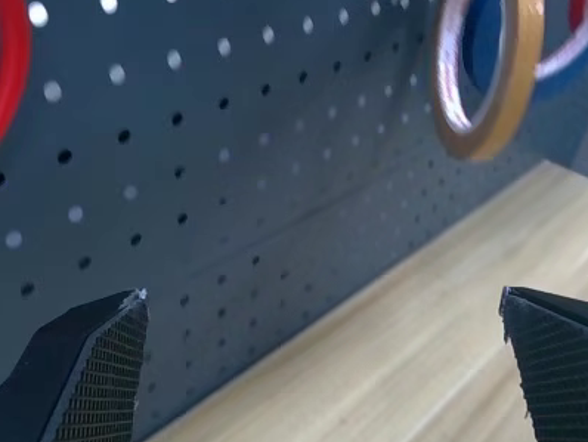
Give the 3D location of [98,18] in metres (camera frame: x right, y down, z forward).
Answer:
(-0.058, -0.060, 0.175)

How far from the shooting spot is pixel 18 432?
2.38 inches

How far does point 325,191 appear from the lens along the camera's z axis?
319 millimetres

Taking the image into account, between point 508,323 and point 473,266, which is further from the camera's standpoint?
point 473,266

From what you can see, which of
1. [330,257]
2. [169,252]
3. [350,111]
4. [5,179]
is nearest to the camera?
[5,179]

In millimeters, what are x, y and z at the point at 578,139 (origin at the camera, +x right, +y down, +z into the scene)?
(317, -90, 660)

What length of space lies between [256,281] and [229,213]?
5.9 centimetres

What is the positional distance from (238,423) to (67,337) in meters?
0.268

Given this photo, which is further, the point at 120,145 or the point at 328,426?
the point at 328,426

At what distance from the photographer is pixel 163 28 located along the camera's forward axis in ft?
0.635

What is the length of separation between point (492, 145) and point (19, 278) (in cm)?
19.9

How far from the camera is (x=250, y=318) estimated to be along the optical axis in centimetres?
32.7

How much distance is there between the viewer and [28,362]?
7.1 cm

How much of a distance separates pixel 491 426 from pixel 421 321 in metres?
0.087

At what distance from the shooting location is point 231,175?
0.256 metres

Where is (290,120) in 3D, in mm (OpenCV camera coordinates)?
(-2, -45, 266)

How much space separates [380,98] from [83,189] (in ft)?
0.560

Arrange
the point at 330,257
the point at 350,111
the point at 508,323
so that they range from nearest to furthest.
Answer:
1. the point at 508,323
2. the point at 350,111
3. the point at 330,257

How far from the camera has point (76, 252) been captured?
0.697 ft

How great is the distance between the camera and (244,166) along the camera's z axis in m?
0.259

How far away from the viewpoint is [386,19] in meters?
0.281

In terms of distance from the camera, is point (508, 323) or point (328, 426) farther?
point (328, 426)

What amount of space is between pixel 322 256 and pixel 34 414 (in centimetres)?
29.4
